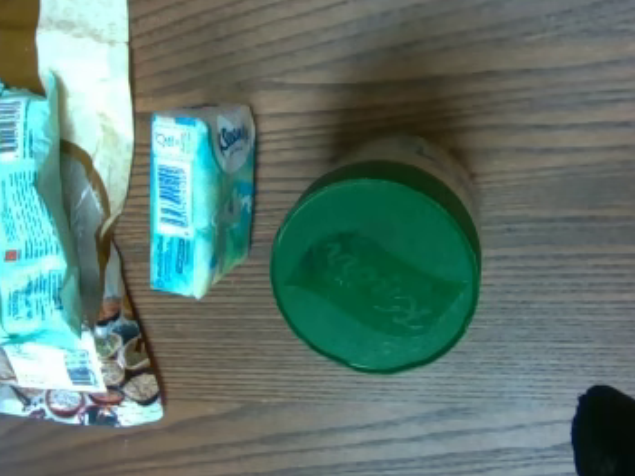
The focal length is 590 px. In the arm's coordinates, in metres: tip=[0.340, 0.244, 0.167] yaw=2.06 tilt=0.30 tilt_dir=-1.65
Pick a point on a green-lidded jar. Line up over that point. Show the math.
Green-lidded jar: pixel (377, 239)
Spot straight below the gripper: (368, 237)
Offset right in the image ≈ 0.003 m
Offset up in the image ≈ -0.001 m
Image right, in the arm's axes = (cos(yaw), sin(yaw)) = (cos(2.06), sin(2.06)) = (-0.470, 0.883)
Image up, in the arm's axes = (-sin(yaw), cos(yaw)) = (-0.883, -0.470)
Move = offset right · image right + offset up · image up = 0.003 · (-0.470, 0.883) + (-0.001) · (-0.883, -0.470) = (-0.001, 0.003) m
Goal = tip + move = (0.340, 0.244) + (-0.001, 0.003) = (0.339, 0.247) m
Distance to move = √((-0.001)² + 0.003²) = 0.003 m
Already lined up (within 0.02 m)? 0.003 < 0.02, so yes
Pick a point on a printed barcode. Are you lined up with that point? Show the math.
Printed barcode: pixel (6, 107)
Spot straight below the gripper: (368, 237)
Offset right in the image ≈ -0.172 m
Offset up in the image ≈ 0.027 m
Image right, in the arm's axes = (cos(yaw), sin(yaw)) = (cos(2.06), sin(2.06)) = (-0.470, 0.883)
Image up, in the arm's axes = (-sin(yaw), cos(yaw)) = (-0.883, -0.470)
Move = offset right · image right + offset up · image up = -0.172 · (-0.470, 0.883) + 0.027 · (-0.883, -0.470) = (0.057, -0.165) m
Goal = tip + move = (0.340, 0.244) + (0.057, -0.165) = (0.397, 0.079) m
Distance to move = √(0.057² + (-0.165)²) = 0.175 m
Lined up (within 0.02 m)? 0.175 ≥ 0.02, so no
